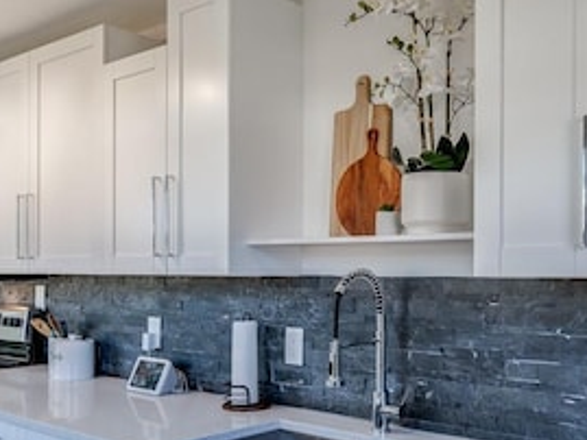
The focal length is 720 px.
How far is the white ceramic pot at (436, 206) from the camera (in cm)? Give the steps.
Opposite edges: (400, 203), (472, 203)
Physical size ≈ 19.7 cm
Apparent size = 472 - 400 = 72 px
Depth = focal length * physical size / apparent size = 720 * 19.7 / 72 = 197.0 cm
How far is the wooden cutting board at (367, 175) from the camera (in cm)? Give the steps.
Opposite edges: (374, 127), (350, 236)
Physical size ≈ 35.5 cm
Apparent size = sqrt((374 - 350)^2 + (236 - 127)^2) = 112 px
Depth = focal length * physical size / apparent size = 720 * 35.5 / 112 = 228.2 cm
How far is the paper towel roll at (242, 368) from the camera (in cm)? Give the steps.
Opposite edges: (245, 318), (243, 406)
Physical size ≈ 30.3 cm
Apparent size = sqrt((245 - 243)^2 + (406 - 318)^2) = 88 px
Depth = focal length * physical size / apparent size = 720 * 30.3 / 88 = 247.9 cm
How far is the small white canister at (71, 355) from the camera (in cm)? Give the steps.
Opposite edges: (48, 359), (95, 359)
Physical size ≈ 20.3 cm
Apparent size = 95 - 48 = 47 px
Depth = focal length * physical size / apparent size = 720 * 20.3 / 47 = 311.0 cm
